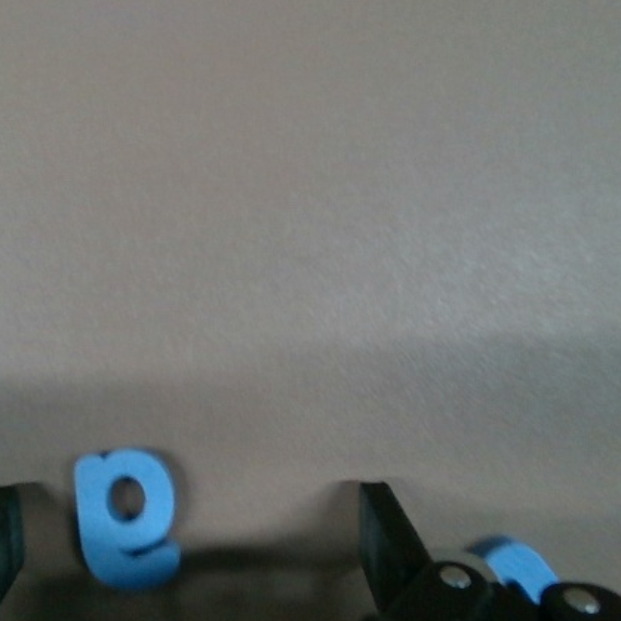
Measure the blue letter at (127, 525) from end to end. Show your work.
True size ≈ 3.3 cm
Edges: (120, 451), (134, 588)
Size in the image = √((134 − 120)² + (588 − 451)²) = 138 px
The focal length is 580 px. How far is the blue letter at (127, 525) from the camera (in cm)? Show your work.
Distance from the camera = focal length × true size / size in the image = 580 × 3.3 / 138 = 13.9 cm
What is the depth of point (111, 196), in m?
0.160
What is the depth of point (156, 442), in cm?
15.2
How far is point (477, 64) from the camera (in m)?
0.167
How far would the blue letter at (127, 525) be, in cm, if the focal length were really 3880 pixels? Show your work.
Distance from the camera = focal length × true size / size in the image = 3880 × 3.3 / 138 = 92.8 cm
